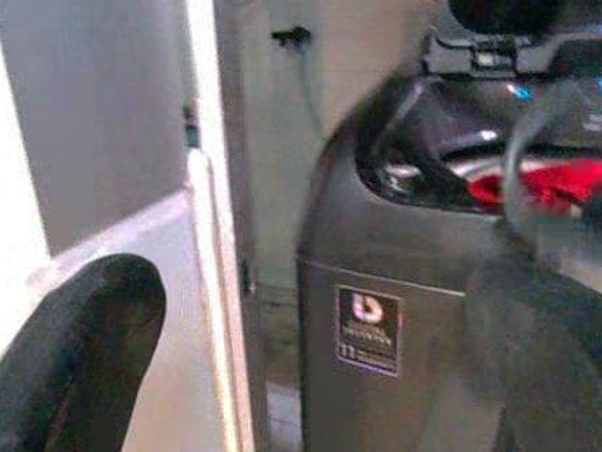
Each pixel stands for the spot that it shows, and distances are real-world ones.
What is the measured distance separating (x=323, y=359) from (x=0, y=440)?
0.35 m

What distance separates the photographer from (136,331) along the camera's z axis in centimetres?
8.9

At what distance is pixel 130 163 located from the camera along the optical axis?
292 millimetres

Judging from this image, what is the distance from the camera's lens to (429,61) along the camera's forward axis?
630mm

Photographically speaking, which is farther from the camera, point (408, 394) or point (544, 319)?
point (408, 394)

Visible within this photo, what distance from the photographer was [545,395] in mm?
78

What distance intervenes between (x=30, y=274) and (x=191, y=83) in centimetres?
14.7

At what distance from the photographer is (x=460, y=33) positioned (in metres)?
0.61

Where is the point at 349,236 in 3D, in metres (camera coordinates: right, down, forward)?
(0.031, 0.007, 0.355)

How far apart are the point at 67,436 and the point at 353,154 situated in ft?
1.06

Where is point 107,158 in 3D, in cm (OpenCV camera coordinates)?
(-9.8, -3.4, 27.6)

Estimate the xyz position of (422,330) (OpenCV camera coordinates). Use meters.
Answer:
(0.075, 0.065, 0.343)

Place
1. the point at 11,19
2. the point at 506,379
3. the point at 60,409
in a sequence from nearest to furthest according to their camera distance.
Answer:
the point at 60,409 → the point at 506,379 → the point at 11,19

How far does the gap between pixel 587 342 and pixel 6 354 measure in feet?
0.24

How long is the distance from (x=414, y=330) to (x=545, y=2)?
0.40 metres

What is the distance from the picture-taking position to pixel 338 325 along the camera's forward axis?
375 mm

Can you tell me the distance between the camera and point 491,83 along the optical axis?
2.029ft

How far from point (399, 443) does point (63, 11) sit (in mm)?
335

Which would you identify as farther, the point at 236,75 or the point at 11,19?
the point at 236,75

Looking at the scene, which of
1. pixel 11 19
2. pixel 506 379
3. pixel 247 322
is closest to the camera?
pixel 506 379

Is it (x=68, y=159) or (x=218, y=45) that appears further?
(x=218, y=45)

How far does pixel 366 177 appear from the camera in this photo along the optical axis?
1.182 feet

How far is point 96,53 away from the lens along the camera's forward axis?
264 millimetres
